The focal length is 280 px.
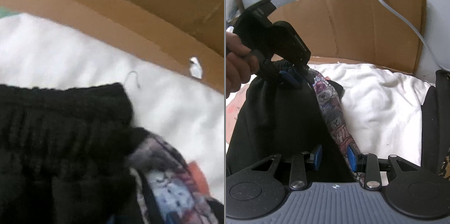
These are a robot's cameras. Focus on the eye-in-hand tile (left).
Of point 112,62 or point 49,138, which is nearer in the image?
point 49,138

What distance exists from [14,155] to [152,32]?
0.534 feet

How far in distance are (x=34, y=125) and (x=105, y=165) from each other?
4.0 cm

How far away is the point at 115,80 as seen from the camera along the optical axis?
192 mm

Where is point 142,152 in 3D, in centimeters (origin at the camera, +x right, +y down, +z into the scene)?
(1.6, 2.1, 14.1)

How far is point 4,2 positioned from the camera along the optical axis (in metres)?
0.209

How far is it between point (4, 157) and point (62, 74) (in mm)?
84

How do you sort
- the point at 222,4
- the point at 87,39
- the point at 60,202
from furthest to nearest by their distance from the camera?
the point at 87,39, the point at 222,4, the point at 60,202

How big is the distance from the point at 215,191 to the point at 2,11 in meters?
0.215

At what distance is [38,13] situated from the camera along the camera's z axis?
210 mm

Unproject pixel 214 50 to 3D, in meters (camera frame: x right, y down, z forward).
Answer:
(0.084, -0.054, 0.214)

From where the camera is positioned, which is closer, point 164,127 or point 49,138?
point 49,138

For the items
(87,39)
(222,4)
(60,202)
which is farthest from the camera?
(87,39)

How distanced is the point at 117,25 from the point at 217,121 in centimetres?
11.4

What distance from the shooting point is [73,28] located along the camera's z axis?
0.214 metres

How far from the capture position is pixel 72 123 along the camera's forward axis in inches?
5.05

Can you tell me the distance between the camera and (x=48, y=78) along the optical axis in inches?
7.13

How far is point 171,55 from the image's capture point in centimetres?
22.5

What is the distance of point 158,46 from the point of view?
0.742 feet

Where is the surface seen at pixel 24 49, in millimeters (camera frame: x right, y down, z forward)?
(-62, -46, 184)

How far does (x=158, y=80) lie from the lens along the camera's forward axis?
7.97 inches

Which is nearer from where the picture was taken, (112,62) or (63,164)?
(63,164)
